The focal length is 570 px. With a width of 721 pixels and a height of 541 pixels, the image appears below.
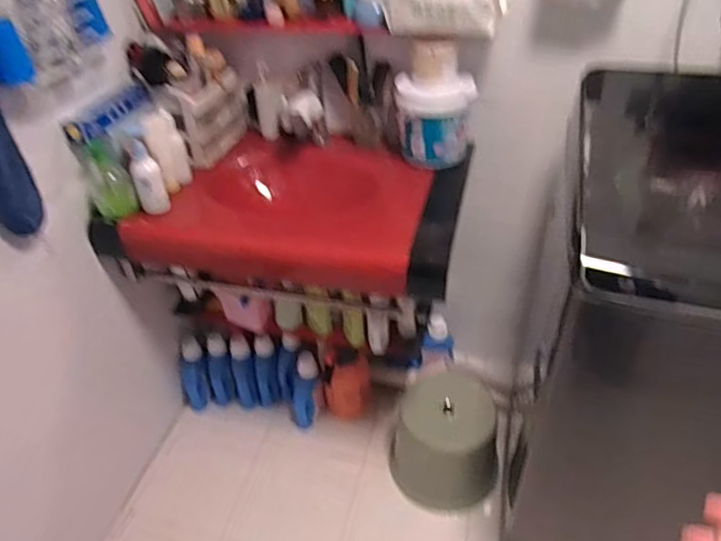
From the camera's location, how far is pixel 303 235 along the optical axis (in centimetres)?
137.3

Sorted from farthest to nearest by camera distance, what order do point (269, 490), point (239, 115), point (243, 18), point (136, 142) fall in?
point (269, 490) → point (239, 115) → point (243, 18) → point (136, 142)

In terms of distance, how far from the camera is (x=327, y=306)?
54.23 inches

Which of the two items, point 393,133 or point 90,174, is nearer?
point 90,174

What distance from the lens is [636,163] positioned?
1.301m

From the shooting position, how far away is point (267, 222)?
4.473ft

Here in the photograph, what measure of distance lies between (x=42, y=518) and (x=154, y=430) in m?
0.381

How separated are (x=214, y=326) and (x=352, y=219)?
538 millimetres

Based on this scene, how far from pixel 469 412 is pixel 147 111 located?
1.026 m

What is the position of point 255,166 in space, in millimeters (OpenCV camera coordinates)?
(-252, -249, 1358)

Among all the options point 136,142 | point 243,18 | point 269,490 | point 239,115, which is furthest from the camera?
point 269,490

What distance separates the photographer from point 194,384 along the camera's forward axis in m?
1.669

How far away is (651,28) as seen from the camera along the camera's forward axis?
42.45 inches

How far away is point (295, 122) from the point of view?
4.539ft

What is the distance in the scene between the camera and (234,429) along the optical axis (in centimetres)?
168.1

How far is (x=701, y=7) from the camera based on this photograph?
104.6cm

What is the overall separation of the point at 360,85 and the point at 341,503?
1083mm

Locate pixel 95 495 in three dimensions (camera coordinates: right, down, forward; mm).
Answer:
(-646, 546, 1366)

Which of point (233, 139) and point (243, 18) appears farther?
point (233, 139)

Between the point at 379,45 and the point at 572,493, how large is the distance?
1006mm

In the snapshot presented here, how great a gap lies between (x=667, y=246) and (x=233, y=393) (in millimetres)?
1237

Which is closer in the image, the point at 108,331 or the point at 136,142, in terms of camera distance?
the point at 136,142

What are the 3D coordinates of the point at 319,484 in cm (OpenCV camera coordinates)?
(-11.5, 59.4, 158.1)
